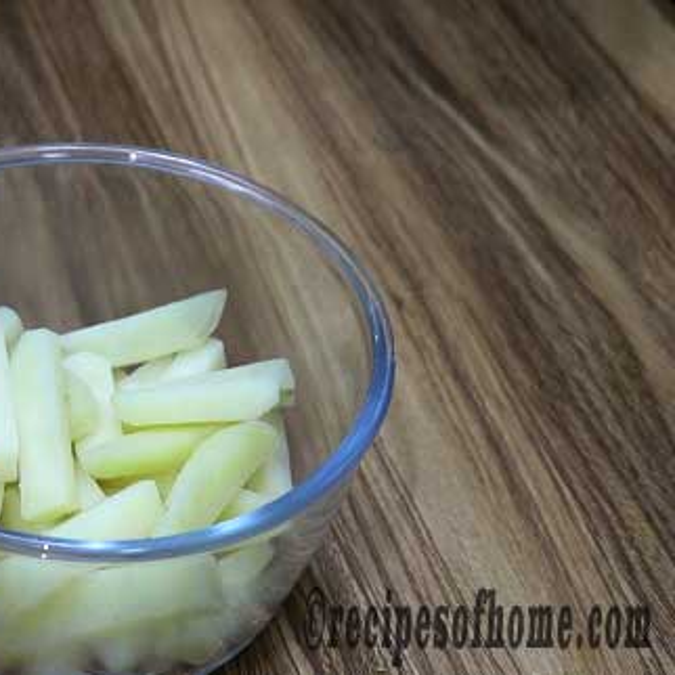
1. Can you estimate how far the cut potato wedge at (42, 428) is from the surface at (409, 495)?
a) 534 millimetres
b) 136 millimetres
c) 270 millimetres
b
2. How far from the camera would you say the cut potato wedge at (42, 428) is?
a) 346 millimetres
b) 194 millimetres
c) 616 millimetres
c
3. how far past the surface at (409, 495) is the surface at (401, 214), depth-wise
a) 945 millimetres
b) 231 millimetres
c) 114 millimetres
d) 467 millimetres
c
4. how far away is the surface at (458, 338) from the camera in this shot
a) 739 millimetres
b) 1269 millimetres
a
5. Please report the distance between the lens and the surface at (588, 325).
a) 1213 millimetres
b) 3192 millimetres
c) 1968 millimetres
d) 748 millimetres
d
